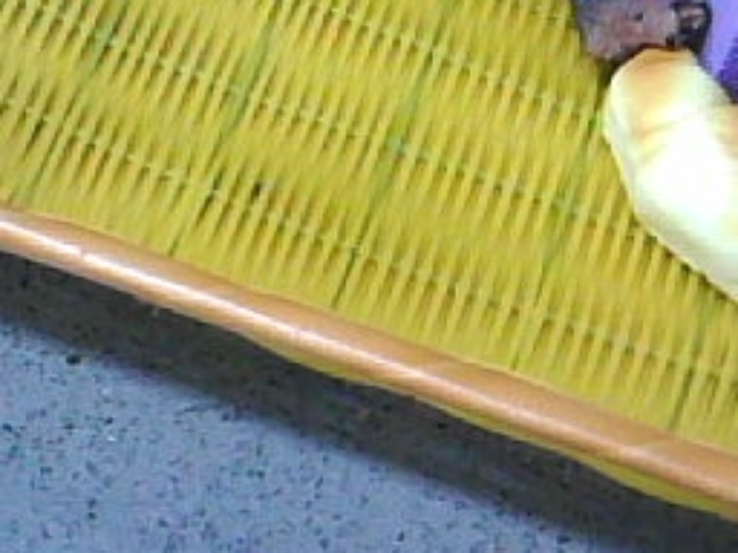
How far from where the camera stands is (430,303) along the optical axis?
0.36 meters

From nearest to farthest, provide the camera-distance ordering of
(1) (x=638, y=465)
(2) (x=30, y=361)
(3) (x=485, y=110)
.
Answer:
(1) (x=638, y=465) → (2) (x=30, y=361) → (3) (x=485, y=110)

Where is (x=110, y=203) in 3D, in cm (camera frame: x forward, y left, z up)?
(36.6, 6.8, 1.9)

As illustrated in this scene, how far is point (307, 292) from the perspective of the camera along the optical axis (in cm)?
35.8

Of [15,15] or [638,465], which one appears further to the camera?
[15,15]

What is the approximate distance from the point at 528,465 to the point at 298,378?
0.200 ft

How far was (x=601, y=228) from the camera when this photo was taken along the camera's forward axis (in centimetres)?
38.2

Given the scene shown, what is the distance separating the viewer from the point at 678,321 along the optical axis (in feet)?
1.21

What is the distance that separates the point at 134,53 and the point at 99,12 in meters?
0.02

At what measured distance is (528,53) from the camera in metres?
0.42

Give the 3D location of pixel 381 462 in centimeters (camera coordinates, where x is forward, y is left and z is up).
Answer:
(34.5, -0.3, -4.6)

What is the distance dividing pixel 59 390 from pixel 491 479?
109 millimetres

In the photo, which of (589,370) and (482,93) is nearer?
(589,370)

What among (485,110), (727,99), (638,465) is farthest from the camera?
(485,110)

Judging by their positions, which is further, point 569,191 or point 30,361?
point 569,191

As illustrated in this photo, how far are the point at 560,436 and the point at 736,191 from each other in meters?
0.11

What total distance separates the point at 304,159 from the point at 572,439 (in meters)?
0.14

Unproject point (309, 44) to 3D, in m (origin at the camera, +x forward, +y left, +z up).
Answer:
(0.405, 0.017, 0.067)

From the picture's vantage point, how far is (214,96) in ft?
1.29

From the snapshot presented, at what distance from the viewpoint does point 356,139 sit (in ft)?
1.28

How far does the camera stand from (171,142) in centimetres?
38.0

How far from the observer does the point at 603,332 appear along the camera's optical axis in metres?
0.36

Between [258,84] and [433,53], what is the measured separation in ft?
0.17
